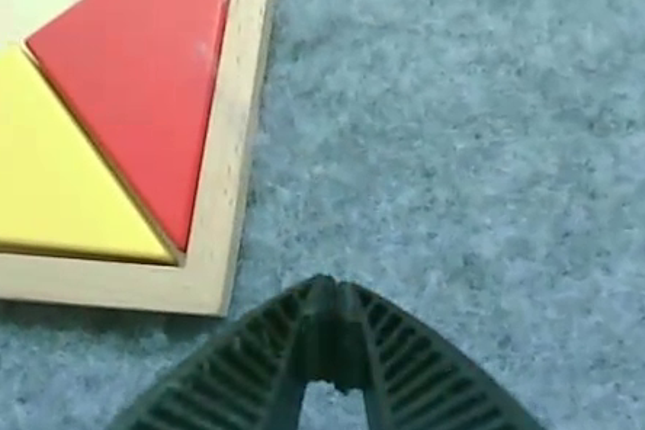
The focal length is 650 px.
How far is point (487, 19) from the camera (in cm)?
16.7
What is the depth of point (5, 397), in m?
0.144
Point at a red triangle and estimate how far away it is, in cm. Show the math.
Pixel: (131, 55)
Endpoints: (30, 38), (216, 71)
Apparent span = √((216 − 30)² + (71 − 38)²) = 189 px
Physical span ≈ 4.6 cm
Distance from the camera = focal length × physical span / apparent span = 650 × 4.6 / 189 = 15.8 cm
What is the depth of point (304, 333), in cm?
10.9
